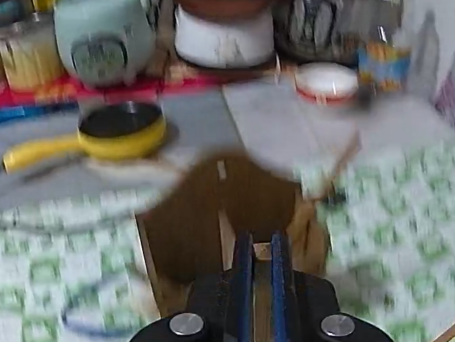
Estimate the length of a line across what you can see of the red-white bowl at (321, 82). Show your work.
Actual span: about 12.3 cm
Edges: (295, 84), (358, 84)
Apparent span = 358 - 295 = 63 px
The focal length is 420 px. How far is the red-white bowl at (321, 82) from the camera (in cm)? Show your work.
Distance from the camera = focal length * actual span / apparent span = 420 * 12.3 / 63 = 82.0 cm
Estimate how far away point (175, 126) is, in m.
0.750
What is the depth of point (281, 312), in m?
0.086
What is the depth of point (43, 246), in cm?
47.1
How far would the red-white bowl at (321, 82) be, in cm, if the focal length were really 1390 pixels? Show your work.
Distance from the camera = focal length * actual span / apparent span = 1390 * 12.3 / 63 = 271.4 cm
